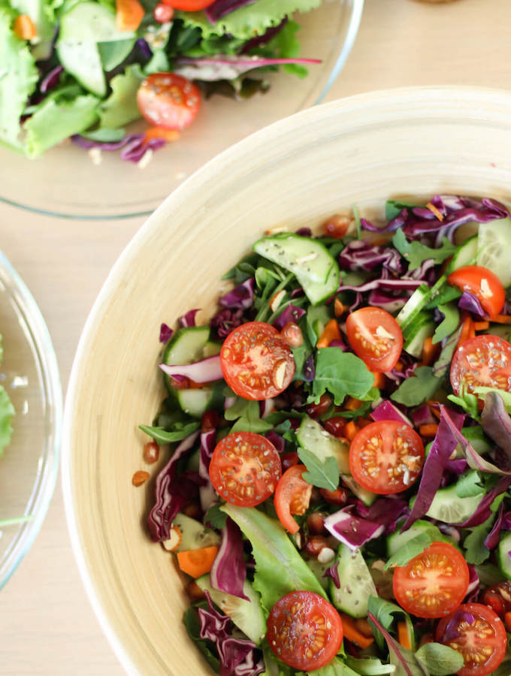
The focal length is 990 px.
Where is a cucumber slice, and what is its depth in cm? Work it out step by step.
Pixel: (303, 263)
Endpoints: (264, 237), (337, 288)
Size in pixels = sqrt((337 - 264)^2 + (288 - 237)^2) = 89 px
Actual size: about 3.3 cm
Depth = focal length * actual size / size in pixels = 990 * 3.3 / 89 = 36.7 cm
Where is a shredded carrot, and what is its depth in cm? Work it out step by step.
Pixel: (197, 560)
Endpoints: (179, 566), (217, 553)
Size in pixels = sqrt((217 - 179)^2 + (566 - 553)^2) = 40 px
Actual size: about 1.5 cm
Depth = focal length * actual size / size in pixels = 990 * 1.5 / 40 = 37.1 cm
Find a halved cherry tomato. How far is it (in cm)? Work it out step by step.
Pixel: (256, 361)
Endpoints: (240, 326), (273, 396)
Size in pixels = sqrt((273 - 240)^2 + (396 - 326)^2) = 77 px
Actual size: about 2.8 cm
Depth = focal length * actual size / size in pixels = 990 * 2.8 / 77 = 36.0 cm
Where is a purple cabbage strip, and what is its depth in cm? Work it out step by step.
Pixel: (434, 464)
Endpoints: (401, 532), (454, 411)
Size in pixels = sqrt((454 - 401)^2 + (532 - 411)^2) = 132 px
Actual size: about 4.8 cm
Depth = focal length * actual size / size in pixels = 990 * 4.8 / 132 = 36.0 cm
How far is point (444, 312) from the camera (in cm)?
37.7
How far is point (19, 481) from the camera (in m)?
0.425
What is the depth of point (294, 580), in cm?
36.4
